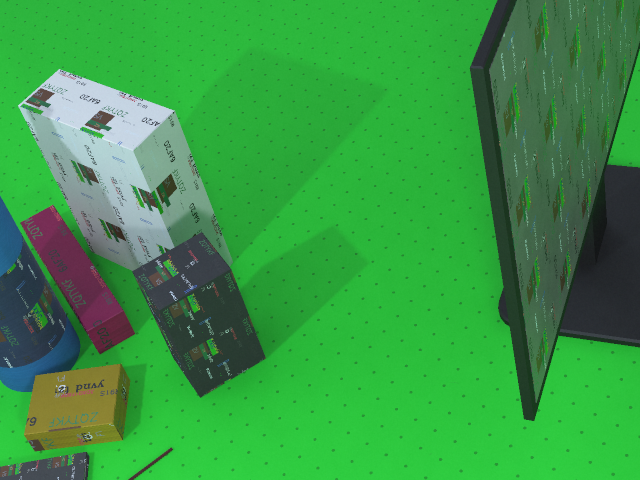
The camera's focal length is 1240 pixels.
Query: The box at <78, 279>: how wide, in m? Tell me briefly.
Result: Around 0.04 meters across.
Query: depth of the box at <78, 279>
I need it in m. Tell me briefly.
Result: Estimated at 1.26 meters.
